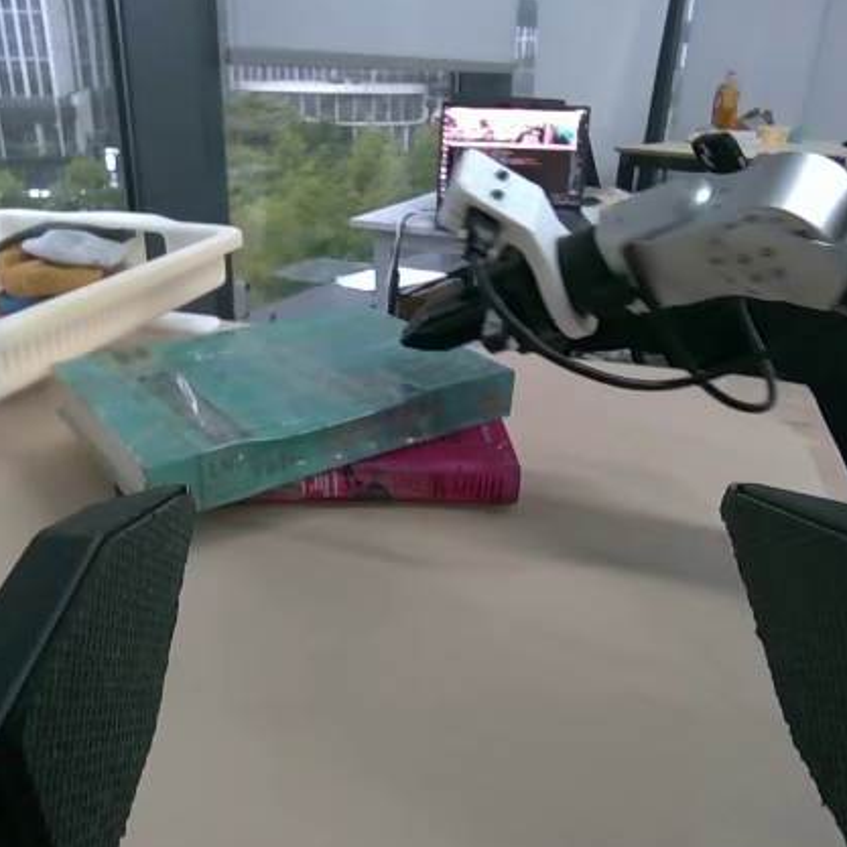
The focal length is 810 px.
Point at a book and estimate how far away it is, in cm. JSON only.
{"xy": [238, 413], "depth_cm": 42.4}
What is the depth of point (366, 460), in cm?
44.5
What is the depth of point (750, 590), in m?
0.097
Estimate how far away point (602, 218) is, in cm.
40.8
